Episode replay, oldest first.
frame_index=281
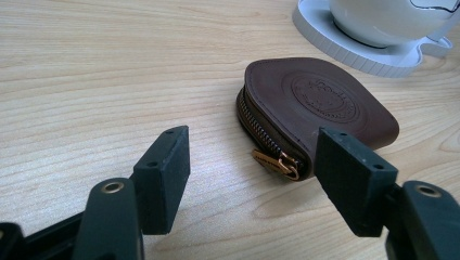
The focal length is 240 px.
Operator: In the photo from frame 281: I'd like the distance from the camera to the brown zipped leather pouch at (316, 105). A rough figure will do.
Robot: 147 mm.
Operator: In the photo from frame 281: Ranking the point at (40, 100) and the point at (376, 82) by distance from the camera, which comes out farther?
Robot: The point at (376, 82).
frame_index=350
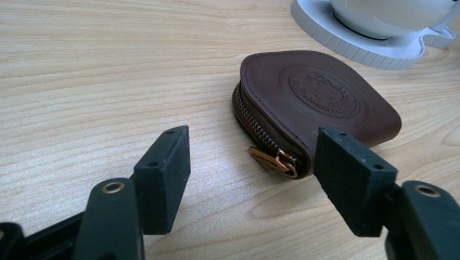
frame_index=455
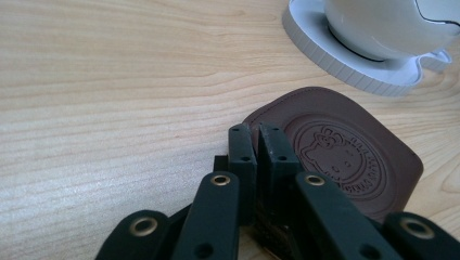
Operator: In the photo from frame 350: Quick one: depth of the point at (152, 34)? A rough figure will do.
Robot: 193 mm.
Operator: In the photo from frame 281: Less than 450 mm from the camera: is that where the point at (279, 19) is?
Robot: Yes.
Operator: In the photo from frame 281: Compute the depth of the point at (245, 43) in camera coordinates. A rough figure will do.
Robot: 233 mm.
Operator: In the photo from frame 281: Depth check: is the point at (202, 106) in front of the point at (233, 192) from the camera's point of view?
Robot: No.
